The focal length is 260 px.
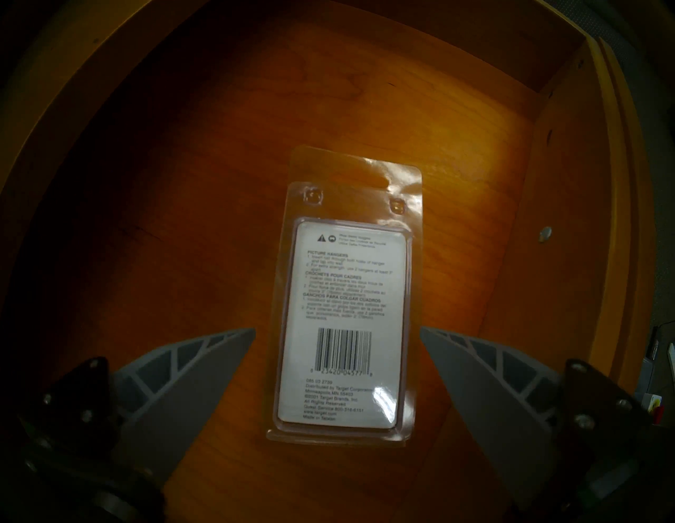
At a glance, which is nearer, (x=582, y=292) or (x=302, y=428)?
(x=582, y=292)

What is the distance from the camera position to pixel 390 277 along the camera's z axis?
0.433 feet

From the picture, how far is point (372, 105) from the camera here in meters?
0.168

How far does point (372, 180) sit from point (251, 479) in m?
0.186

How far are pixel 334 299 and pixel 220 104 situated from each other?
154 mm

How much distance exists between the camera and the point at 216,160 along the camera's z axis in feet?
0.504

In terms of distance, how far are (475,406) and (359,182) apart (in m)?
0.129

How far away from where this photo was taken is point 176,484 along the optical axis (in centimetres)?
11.7

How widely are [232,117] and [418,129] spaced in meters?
0.126

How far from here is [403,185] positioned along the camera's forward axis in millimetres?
158

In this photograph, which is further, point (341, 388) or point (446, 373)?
point (341, 388)

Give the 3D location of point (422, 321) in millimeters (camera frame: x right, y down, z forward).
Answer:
(49, 33, 143)

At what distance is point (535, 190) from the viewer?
0.147 metres

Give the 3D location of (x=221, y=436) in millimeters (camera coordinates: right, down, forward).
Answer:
(-62, 94, 125)

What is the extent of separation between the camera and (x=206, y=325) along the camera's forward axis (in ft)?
0.445

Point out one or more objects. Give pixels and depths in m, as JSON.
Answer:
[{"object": "packet", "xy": [347, 310], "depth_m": 0.126}]

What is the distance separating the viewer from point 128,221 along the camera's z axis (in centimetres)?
14.3

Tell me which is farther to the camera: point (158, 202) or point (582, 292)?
point (158, 202)
